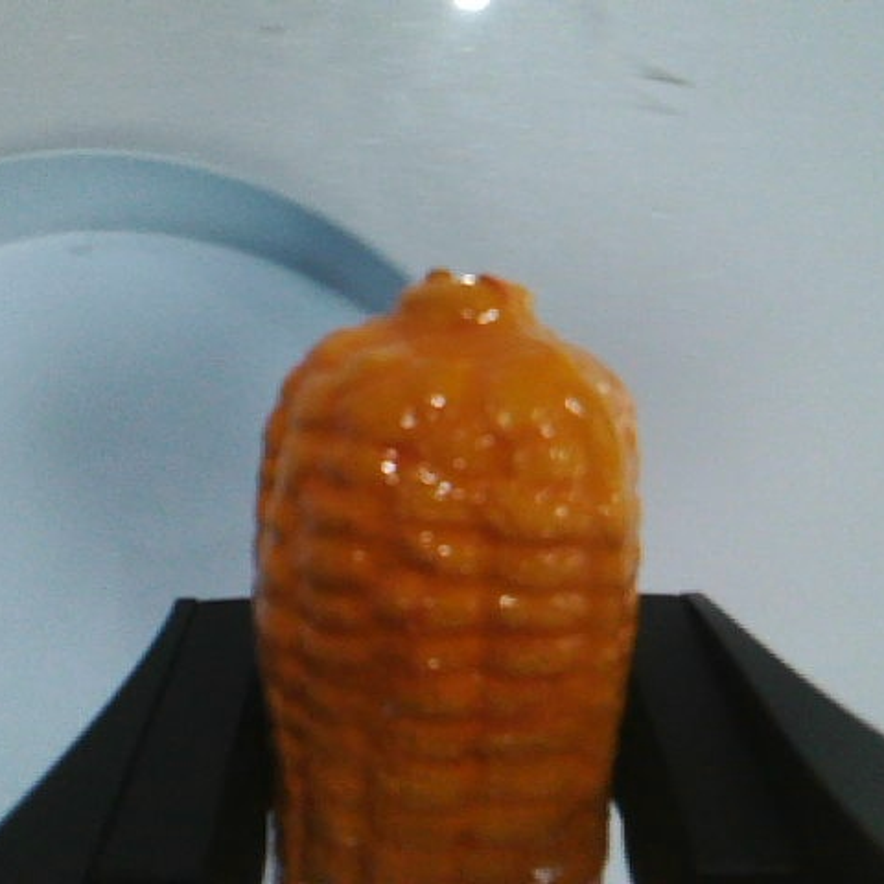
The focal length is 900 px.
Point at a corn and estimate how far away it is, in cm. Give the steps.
Position in the image: (450, 542)
Endpoints: (258, 577), (634, 577)
Size in pixels = 634 - 258 = 376 px
True size: about 3.8 cm
Distance = focal length * true size / size in pixels = 900 * 3.8 / 376 = 9.1 cm
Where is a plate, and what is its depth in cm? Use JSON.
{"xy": [76, 330], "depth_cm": 19.5}
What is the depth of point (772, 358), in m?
0.21
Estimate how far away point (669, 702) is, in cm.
9.3
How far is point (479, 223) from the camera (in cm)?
20.4
